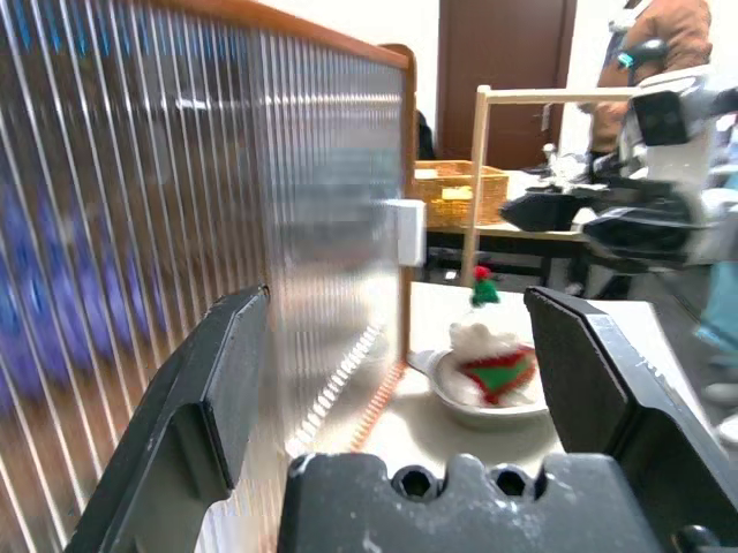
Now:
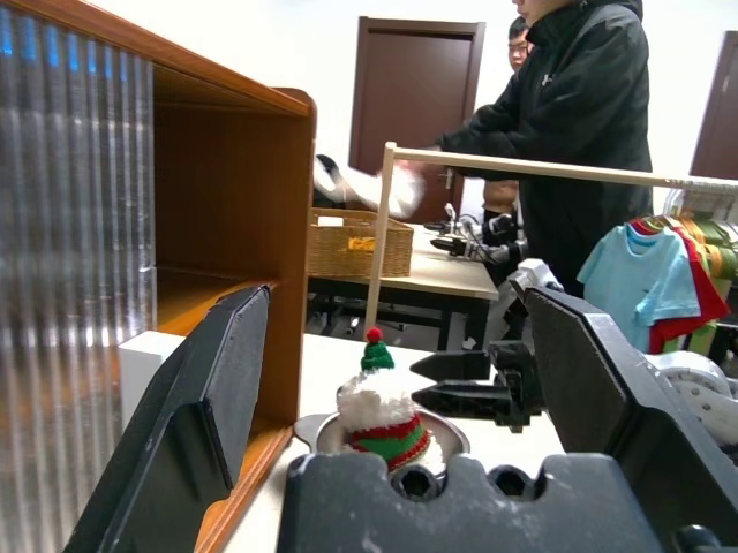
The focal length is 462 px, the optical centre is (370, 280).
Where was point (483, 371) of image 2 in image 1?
hidden
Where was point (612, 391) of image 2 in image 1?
on the gripper
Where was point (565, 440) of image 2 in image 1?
on the gripper
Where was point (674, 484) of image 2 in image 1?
on the gripper
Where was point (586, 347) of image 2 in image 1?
on the gripper
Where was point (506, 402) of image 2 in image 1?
hidden
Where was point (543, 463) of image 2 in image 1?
on the gripper
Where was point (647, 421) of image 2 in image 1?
on the gripper
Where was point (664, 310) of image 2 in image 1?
out of view
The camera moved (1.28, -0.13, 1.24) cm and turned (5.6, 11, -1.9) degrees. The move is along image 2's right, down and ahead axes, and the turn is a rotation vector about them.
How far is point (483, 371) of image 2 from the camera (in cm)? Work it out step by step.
Match in image 1: hidden, so can't triangulate
Depth ≈ 38.5 cm
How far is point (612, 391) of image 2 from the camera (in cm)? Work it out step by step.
Match in image 1: it moves with the camera, so can't triangulate
Depth ≈ 7.3 cm
